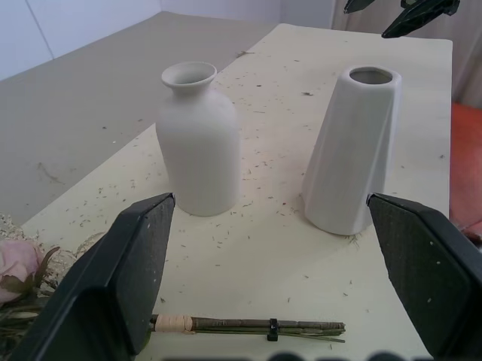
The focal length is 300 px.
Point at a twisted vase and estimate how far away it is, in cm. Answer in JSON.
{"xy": [353, 150], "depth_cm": 22.6}
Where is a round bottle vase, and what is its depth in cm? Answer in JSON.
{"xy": [197, 138], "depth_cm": 24.6}
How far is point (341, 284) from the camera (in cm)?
24.7
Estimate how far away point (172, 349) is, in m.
0.217
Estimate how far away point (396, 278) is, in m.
0.086
